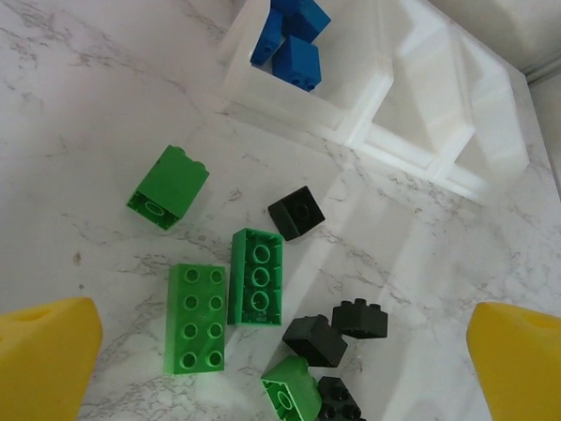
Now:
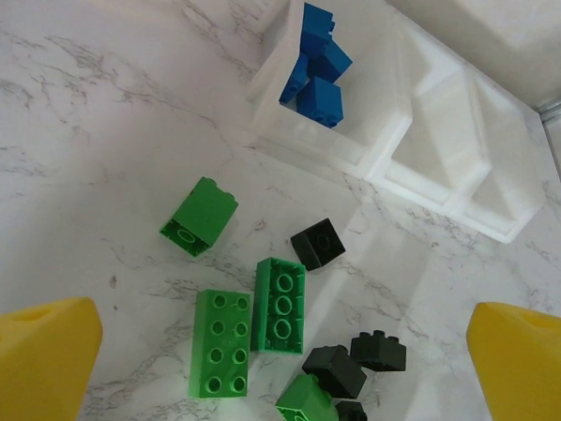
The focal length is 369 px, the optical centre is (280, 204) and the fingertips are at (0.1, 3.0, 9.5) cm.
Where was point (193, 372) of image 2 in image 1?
[167, 348]
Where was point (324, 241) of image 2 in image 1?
[302, 210]
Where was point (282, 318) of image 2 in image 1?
[260, 290]
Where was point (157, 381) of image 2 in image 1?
[129, 359]
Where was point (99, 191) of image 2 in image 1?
[58, 163]
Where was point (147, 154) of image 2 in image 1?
[109, 122]
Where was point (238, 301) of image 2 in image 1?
[212, 274]
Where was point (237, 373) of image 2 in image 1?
[213, 348]
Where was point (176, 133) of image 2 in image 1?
[141, 99]
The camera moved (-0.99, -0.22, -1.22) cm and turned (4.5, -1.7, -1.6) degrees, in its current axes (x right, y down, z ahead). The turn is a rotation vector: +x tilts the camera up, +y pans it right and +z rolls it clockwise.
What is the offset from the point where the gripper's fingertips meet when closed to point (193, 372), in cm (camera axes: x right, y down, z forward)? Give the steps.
Match in image 1: (167, 348)
Lens distortion: small
With the camera's turn undone = (167, 348) rotated by (-4.5, 1.7, 1.6) degrees = (171, 378)
Parallax in x = 171 − 193 = -22 px
Pixels from centre = 171 − 280 = -109 px
Depth = (focal length × move right − pixels from centre × move ahead) ÷ parallax = (369 × (-0.99) − (-109) × (-1.22)) ÷ (-22) = (-365.31 − 132.98) ÷ (-22) = -498.29 ÷ (-22) = 22.6 cm
Right of the camera = (x − centre x) × depth ÷ focal length = (193 − 280) × 22.6 ÷ 369 = -5.3 cm
Down from the camera = (y − centre y) × depth ÷ focal length = (372 − 204) × 22.6 ÷ 369 = 10.3 cm
Offset = (right, down, depth) − fingertips = (-5.3, 10.3, 22.6) − (0.1, 3.0, 9.5) = (-5.4, 7.3, 13.1) cm
Would the fingertips close on that exact spot? no
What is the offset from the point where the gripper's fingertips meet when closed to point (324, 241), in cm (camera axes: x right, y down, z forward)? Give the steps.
Match in image 1: (302, 210)
Lens distortion: small
With the camera's turn undone = (302, 210) rotated by (-4.5, 1.7, 1.6) degrees = (313, 240)
Parallax in x = 313 − 324 = -11 px
Pixels from centre = 313 − 280 = 33 px
Depth = (focal length × move right − pixels from centre × move ahead) ÷ parallax = (369 × (-0.99) − 33 × (-1.22)) ÷ (-11) = (-365.31 − (-40.26)) ÷ (-11) = -325.05 ÷ (-11) = 29.6 cm
Right of the camera = (x − centre x) × depth ÷ focal length = (324 − 280) × 29.6 ÷ 369 = 3.5 cm
Down from the camera = (y − centre y) × depth ÷ focal length = (241 − 204) × 29.6 ÷ 369 = 3.0 cm
Offset = (right, down, depth) − fingertips = (3.5, 3.0, 29.6) − (0.1, 3.0, 9.5) = (3.4, 0.0, 20.1) cm
Would the fingertips close on that exact spot? no
